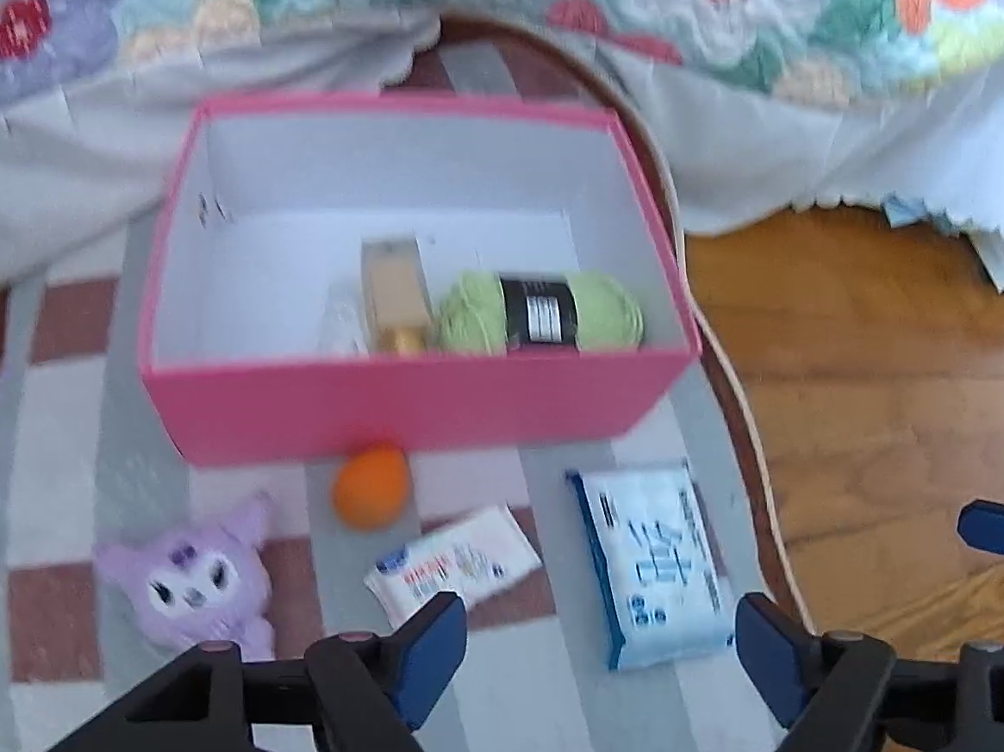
If the pink box seen at x=283, y=185 must end up exactly halfway across the photo, which way does it travel, left or right? -> right
With 12 o'clock as straight ahead, which is closer to the direction of the pink box seen at x=283, y=185 for a viewer in front of the camera looking back at it: 3 o'clock or 9 o'clock? -> 3 o'clock
Hit the blue-and-white packet seen at x=666, y=601 from its right side, as seen in the image: would it move toward the picture's middle? -> yes
